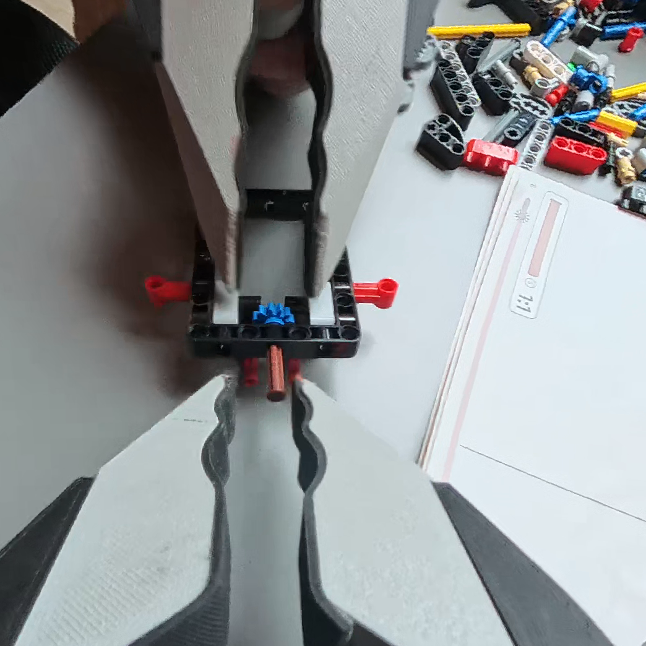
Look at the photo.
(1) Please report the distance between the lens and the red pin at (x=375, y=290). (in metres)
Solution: 0.184
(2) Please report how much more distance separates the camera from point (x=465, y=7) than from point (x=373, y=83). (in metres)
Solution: 0.161
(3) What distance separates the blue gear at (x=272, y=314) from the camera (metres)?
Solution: 0.165
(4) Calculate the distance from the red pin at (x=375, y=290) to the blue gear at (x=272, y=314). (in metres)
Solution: 0.040
